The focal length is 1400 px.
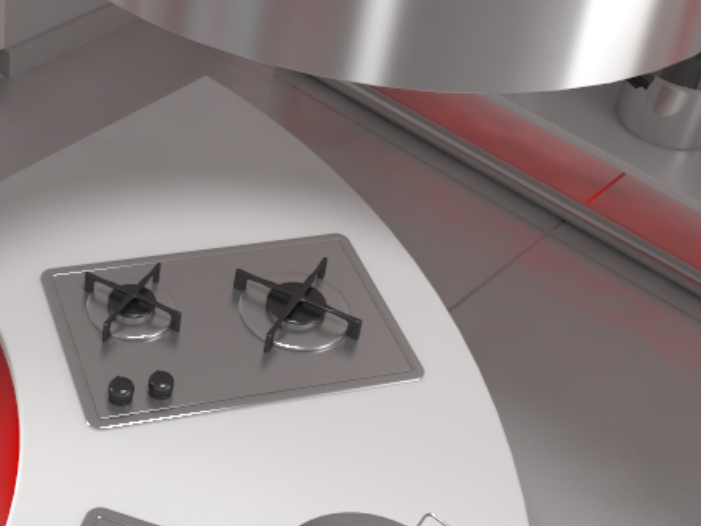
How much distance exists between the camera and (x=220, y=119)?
7.30 feet

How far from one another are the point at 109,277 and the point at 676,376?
176cm

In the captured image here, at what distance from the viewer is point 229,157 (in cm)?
215

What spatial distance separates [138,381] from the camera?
1753mm

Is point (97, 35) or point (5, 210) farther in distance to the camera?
point (97, 35)

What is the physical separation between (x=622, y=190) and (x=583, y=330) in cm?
61

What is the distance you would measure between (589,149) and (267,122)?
117cm

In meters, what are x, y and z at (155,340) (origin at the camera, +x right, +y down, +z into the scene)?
(-0.25, 0.10, 1.81)

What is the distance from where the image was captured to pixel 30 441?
1.65 m

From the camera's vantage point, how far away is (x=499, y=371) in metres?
3.19

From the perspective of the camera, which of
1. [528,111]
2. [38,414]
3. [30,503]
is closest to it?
[30,503]

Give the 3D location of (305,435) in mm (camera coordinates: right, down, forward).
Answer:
(-57, 213, 1742)

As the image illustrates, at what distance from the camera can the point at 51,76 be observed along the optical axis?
379 centimetres

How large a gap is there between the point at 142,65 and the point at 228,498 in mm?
2442

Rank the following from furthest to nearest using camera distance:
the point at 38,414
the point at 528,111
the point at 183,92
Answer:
the point at 528,111 → the point at 183,92 → the point at 38,414

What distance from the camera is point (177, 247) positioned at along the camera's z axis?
77.6 inches

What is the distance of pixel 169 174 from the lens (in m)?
2.10

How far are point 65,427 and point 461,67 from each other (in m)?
0.92

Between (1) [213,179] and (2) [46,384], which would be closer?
(2) [46,384]

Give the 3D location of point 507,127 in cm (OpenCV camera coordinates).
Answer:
(43, -38, 395)

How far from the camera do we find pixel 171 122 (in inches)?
86.6

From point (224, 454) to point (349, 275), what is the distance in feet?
1.27

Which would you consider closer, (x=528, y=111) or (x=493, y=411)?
(x=493, y=411)
